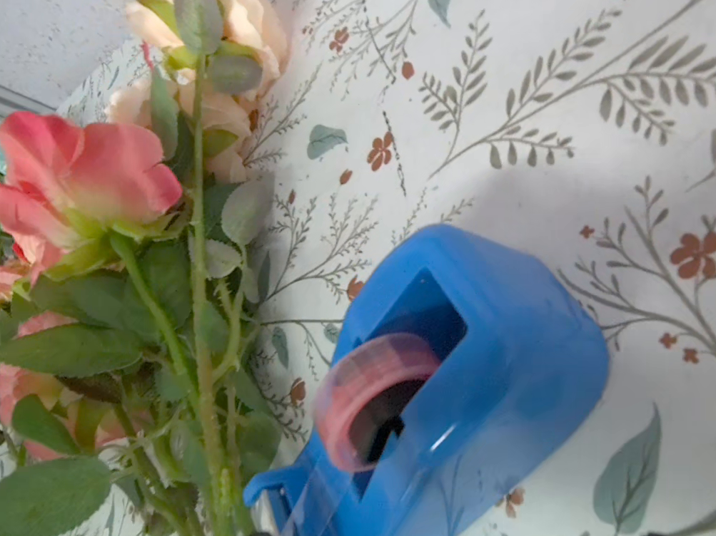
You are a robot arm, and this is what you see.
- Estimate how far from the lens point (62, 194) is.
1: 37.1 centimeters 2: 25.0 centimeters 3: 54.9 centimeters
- 2
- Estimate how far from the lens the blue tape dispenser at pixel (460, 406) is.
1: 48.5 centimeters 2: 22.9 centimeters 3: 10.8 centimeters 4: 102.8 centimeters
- 3
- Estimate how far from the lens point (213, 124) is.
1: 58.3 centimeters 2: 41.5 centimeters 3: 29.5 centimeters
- 3
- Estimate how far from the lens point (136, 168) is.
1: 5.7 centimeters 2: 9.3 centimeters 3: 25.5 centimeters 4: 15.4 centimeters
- 3
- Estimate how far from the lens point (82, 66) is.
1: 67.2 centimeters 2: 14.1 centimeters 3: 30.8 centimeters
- 1
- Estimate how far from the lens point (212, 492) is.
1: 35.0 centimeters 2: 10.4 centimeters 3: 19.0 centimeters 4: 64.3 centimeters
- 3
